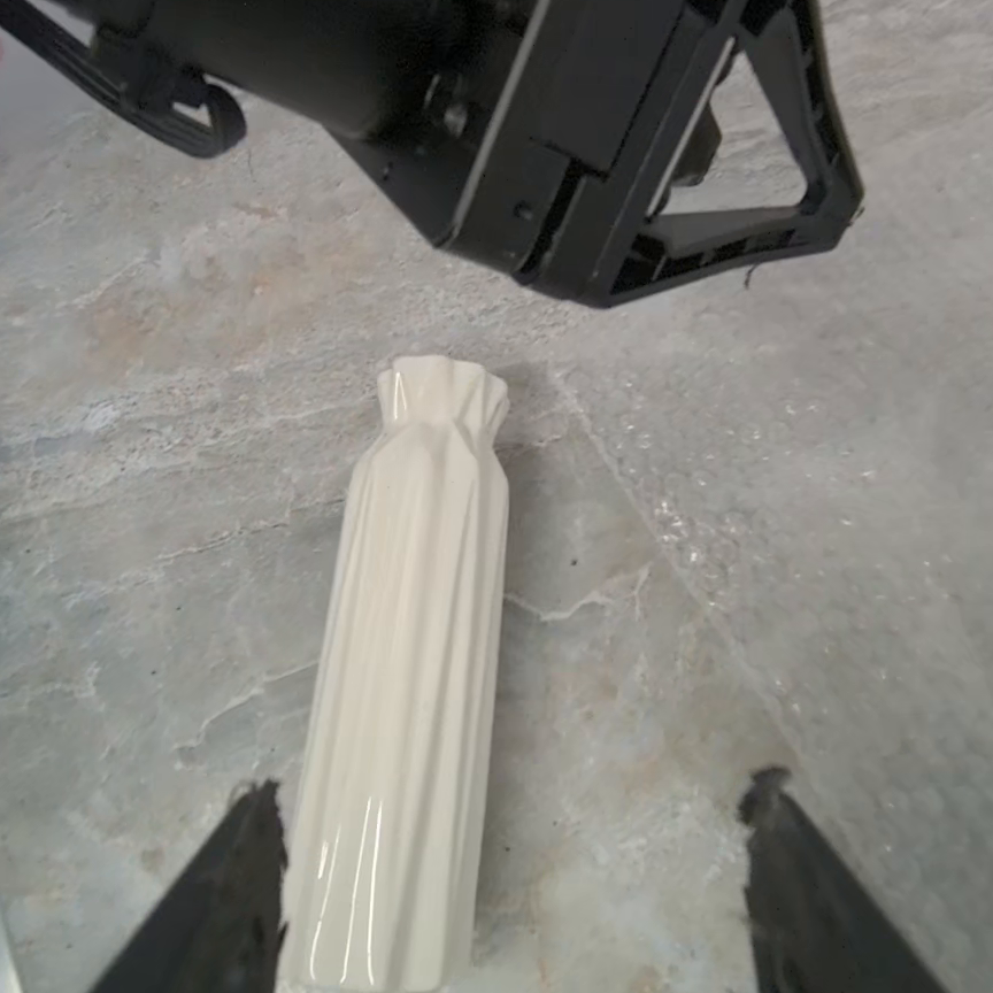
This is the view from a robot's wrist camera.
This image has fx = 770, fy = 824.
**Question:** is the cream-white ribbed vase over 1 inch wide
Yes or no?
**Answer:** Yes.

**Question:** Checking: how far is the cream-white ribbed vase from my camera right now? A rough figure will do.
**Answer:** It's 9 inches away.

